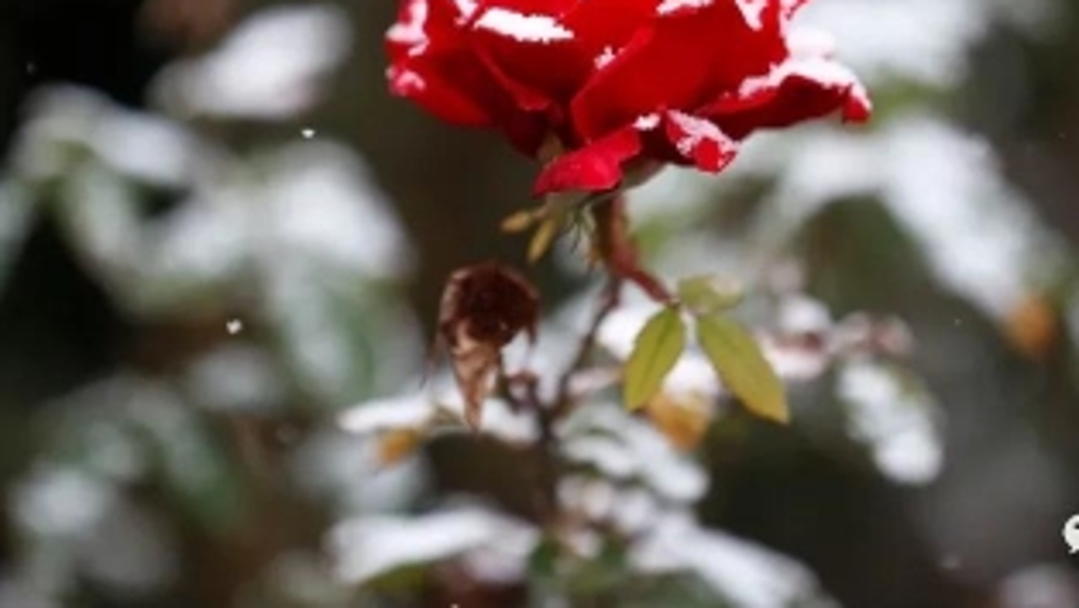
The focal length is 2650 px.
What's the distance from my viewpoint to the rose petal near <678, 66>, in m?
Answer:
0.439 m.
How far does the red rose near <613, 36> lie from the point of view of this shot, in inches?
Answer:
17.4 in.
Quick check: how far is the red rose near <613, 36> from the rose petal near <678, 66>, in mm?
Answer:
12 mm.
